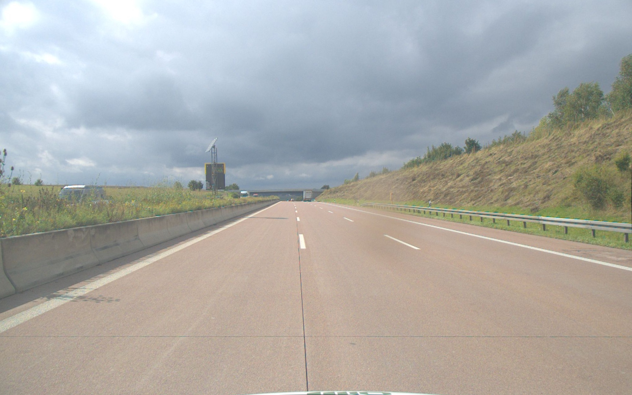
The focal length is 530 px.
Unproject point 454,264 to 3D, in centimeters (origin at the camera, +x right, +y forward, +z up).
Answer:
(303, 1214, -153)

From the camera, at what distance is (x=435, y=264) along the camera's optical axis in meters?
12.0

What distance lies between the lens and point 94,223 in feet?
40.4

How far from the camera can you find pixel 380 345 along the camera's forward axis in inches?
213

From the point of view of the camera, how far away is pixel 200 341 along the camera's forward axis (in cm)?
562

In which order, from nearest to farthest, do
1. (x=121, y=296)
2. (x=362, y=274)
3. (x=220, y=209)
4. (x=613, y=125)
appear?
(x=121, y=296), (x=362, y=274), (x=220, y=209), (x=613, y=125)

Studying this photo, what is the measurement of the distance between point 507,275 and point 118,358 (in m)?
7.94

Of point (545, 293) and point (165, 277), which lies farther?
point (165, 277)

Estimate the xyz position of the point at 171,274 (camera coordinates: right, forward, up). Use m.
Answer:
(-2.89, 10.21, -1.47)

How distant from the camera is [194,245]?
53.0ft

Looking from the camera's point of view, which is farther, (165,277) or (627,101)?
(627,101)

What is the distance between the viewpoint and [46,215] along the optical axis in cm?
1024

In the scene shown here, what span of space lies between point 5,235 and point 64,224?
7.16 ft

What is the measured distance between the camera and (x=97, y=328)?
6.09 m

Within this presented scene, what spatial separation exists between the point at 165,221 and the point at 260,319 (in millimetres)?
12776

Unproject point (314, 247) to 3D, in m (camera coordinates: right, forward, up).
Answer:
(-0.19, 16.05, -1.52)

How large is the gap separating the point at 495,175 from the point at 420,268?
4227 centimetres

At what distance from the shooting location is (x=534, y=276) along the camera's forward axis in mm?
10498

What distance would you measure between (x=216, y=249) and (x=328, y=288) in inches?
274

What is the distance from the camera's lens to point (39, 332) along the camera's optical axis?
5903mm

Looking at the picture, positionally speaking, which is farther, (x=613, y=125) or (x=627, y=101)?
(x=627, y=101)

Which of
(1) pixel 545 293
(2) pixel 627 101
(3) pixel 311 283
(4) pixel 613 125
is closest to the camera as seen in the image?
(1) pixel 545 293

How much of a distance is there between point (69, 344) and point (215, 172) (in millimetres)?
34491
